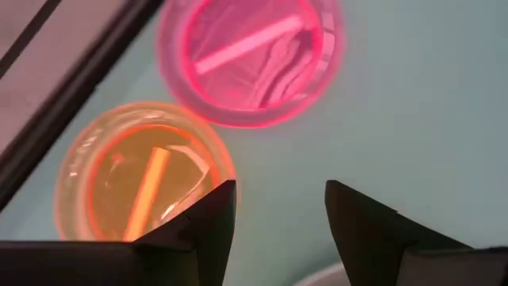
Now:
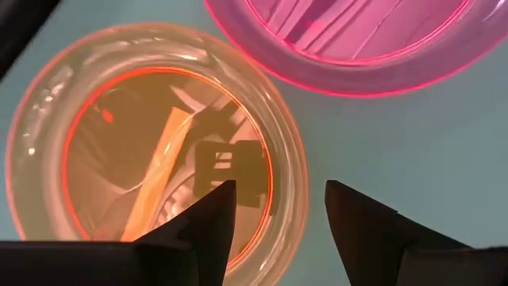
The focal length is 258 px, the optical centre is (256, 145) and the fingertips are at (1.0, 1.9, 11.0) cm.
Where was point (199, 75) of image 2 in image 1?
[171, 128]
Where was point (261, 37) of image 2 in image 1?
[201, 103]
